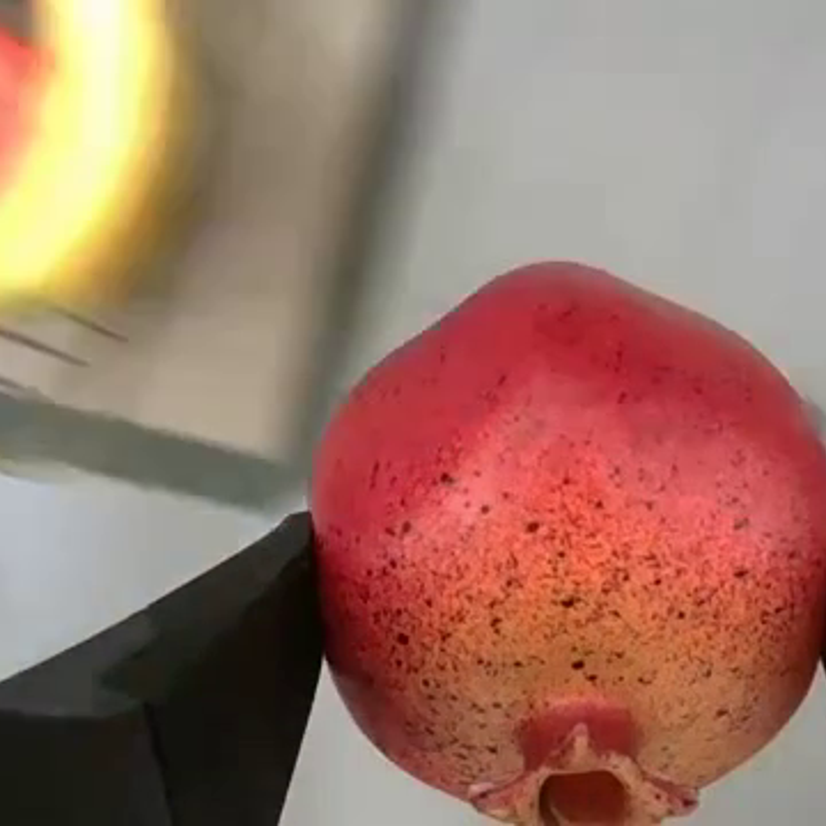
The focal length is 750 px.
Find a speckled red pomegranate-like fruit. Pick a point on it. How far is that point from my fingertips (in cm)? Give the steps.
Where the fingertips would meet: pixel (571, 550), depth ~ 11.0 cm
Speckled red pomegranate-like fruit: pixel (570, 540), depth ~ 7.8 cm
Forward = object depth - fingertip depth = 7.8 - 11.0 = -3.2 cm
Right of the fingertips ~ -0.3 cm
Down from the fingertips ~ -0.7 cm
Straight-line distance = sqrt(forward**2 + right**2 + down**2) = sqrt((-3.2)**2 + (-0.3)**2 + (-0.7)**2) = 3.3 cm
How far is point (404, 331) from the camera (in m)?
0.297
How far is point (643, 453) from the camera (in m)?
0.080
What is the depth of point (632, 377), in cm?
8.5
